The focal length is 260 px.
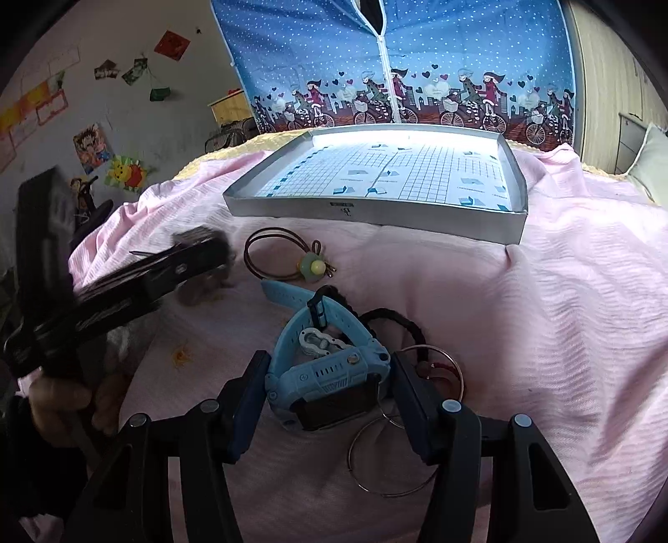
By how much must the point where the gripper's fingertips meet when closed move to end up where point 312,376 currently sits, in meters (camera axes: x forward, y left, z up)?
(-0.032, 0.008, 0.003)

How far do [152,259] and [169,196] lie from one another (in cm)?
34.2

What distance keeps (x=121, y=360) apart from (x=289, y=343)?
15.4 cm

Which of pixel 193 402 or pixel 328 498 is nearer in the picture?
pixel 328 498

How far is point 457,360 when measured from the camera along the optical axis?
12.3 centimetres

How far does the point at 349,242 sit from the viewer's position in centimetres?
22.1

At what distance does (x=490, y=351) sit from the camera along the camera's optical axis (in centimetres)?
11.9

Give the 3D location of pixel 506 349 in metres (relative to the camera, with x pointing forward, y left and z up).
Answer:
(0.116, -0.098, -0.033)

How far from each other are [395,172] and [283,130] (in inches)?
43.38

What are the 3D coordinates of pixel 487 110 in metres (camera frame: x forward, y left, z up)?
(0.627, -0.575, 0.661)

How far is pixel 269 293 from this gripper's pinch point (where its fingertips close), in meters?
0.067

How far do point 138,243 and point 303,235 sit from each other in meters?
0.270

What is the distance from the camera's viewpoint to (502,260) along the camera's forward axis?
0.538 ft

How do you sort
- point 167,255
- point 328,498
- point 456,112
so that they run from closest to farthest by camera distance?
point 328,498
point 167,255
point 456,112

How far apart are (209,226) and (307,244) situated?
0.515 ft

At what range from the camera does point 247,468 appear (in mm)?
97

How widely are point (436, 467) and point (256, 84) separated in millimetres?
1440

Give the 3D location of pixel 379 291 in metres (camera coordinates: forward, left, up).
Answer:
(0.173, -0.034, 0.000)

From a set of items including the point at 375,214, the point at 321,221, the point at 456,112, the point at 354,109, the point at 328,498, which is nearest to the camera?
the point at 328,498

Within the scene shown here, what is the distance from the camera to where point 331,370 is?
9.9cm

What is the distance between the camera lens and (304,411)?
0.097 m

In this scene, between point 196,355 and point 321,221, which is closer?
point 196,355

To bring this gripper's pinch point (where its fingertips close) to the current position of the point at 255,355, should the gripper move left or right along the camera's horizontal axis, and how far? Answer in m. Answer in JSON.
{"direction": "left", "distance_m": 0.034}

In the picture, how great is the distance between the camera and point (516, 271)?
0.485 feet

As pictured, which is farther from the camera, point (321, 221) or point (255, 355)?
point (321, 221)

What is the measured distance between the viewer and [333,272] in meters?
0.200

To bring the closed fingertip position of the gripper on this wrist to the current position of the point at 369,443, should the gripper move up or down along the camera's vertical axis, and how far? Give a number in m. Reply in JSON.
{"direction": "down", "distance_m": 0.034}
